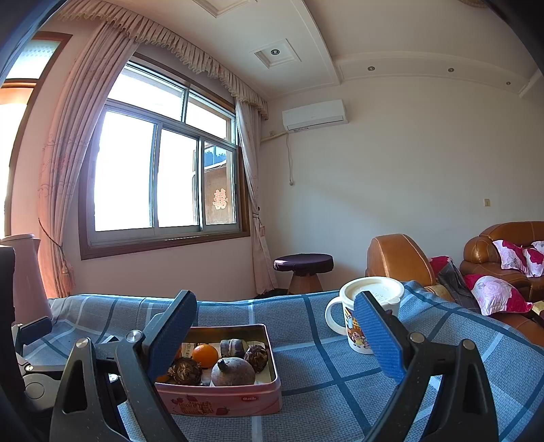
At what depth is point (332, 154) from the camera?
7.592 ft

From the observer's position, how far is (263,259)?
246.5 cm

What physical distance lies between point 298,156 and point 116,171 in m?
2.048

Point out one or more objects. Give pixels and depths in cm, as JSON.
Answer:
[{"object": "purple fruit", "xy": [233, 371], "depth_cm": 19.3}, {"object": "oranges", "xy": [204, 355], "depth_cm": 25.0}, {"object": "stool", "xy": [304, 268], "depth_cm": 194.7}, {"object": "box", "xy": [224, 398], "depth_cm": 15.8}]

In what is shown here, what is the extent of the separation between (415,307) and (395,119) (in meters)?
2.529

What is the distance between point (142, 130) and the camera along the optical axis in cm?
126.5

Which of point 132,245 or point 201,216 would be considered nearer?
point 132,245

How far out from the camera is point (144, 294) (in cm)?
120.6

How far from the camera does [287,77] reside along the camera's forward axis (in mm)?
2069

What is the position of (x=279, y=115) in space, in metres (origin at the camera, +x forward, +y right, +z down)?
(2.546, 0.072, -1.631)

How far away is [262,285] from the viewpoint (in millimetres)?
2470

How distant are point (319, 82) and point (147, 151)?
2224 mm

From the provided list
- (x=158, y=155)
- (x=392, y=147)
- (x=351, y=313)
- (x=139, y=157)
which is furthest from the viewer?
(x=392, y=147)

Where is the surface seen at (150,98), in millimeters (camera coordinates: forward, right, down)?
(1294, -1081, -1182)

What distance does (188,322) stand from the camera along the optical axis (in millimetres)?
101

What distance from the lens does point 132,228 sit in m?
1.217

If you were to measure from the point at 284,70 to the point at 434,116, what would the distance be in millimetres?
1921

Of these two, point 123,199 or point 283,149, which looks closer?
point 123,199
